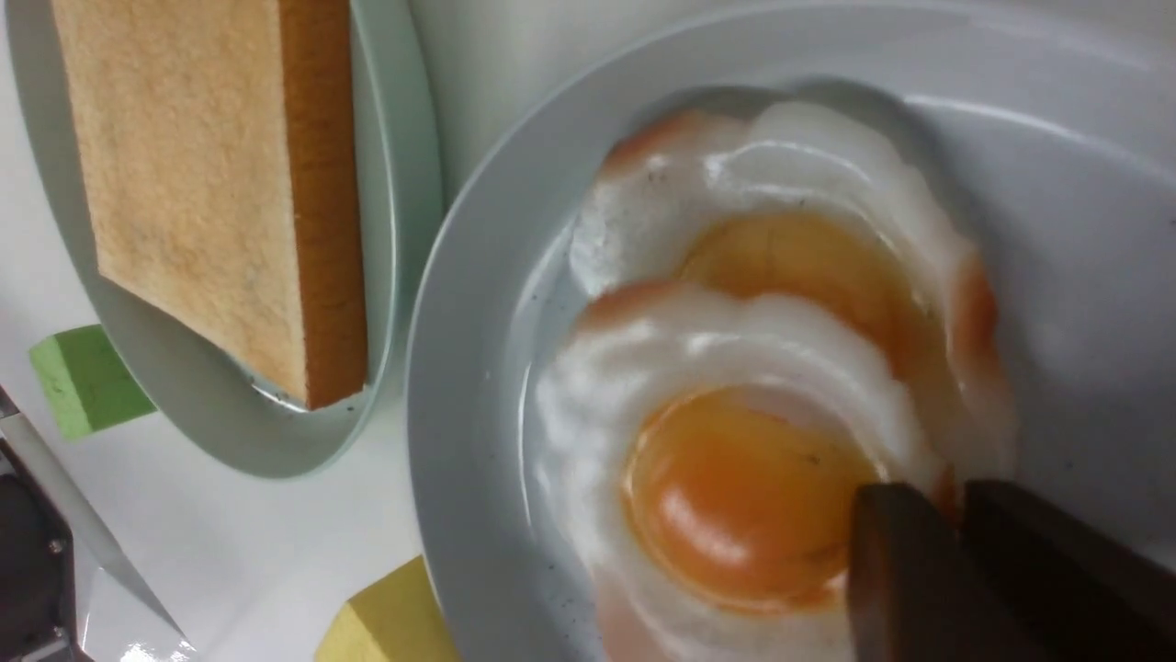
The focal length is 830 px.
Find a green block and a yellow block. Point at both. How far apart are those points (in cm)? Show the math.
Green block: at (96, 396), depth ≈ 28.1 cm
Yellow block: at (390, 623), depth ≈ 19.5 cm
Difference across the image ≈ 13.0 cm
Depth difference = 28.1 − 19.5 = 8.6 cm
Total distance = √(difference across the image² + depth difference²) = √(13.0² + 8.6²) = 15.6 cm
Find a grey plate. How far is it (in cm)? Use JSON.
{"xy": [1039, 99], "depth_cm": 10.5}
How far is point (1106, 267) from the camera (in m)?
0.11
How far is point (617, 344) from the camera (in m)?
0.14
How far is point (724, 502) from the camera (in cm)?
12.6
